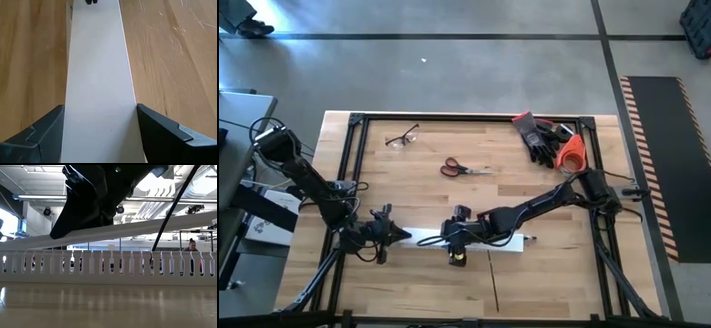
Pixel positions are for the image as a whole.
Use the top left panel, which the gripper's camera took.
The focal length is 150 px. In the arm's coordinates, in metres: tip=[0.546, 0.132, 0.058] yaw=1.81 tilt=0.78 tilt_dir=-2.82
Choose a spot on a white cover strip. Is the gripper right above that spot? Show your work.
White cover strip: at (99, 71)
Where the gripper would land: (101, 112)
Gap right in the image ≈ -0.001 m
Gap up in the image ≈ 0.030 m
Image right, in the arm's axes = (cos(yaw), sin(yaw)) = (cos(1.81), sin(1.81)) = (-0.237, 0.972)
Image up, in the arm's axes = (-sin(yaw), cos(yaw)) = (-0.972, -0.237)
Move = gap right × image right + gap up × image up = -0.001 × (-0.237, 0.972) + 0.030 × (-0.972, -0.237) = (-0.029, -0.008) m
Target = tip + move = (0.546, 0.132) + (-0.029, -0.008) = (0.517, 0.124) m
Length of the move = √((-0.029)² + (-0.008)²) = 0.030 m
Lined up (within 0.02 m)? 0.030 ≥ 0.02, so no
